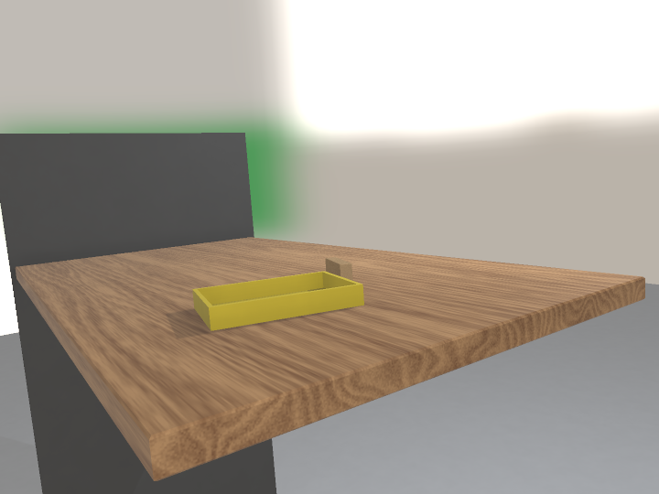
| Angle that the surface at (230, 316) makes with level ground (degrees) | 90 |
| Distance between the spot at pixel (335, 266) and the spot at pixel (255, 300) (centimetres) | 21.4 |
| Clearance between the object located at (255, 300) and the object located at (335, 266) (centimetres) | 2.6 |
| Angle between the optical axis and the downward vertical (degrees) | 83 |
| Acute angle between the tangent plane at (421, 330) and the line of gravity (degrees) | 90 |
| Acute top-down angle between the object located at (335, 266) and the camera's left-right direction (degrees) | 74 |
